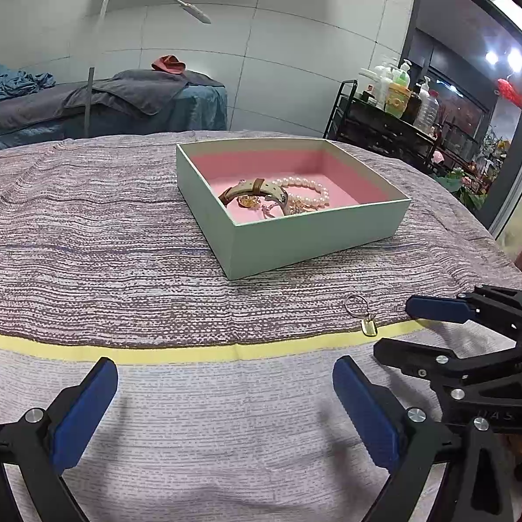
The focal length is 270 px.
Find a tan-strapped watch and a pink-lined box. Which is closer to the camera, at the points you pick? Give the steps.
Tan-strapped watch: pixel (257, 187), depth ≈ 17.1 cm
Pink-lined box: pixel (366, 208), depth ≈ 19.2 cm
Depths: 17.1 < 19.2
Closer: tan-strapped watch
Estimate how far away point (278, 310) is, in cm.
17.4
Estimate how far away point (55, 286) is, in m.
0.17
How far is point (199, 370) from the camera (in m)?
0.14
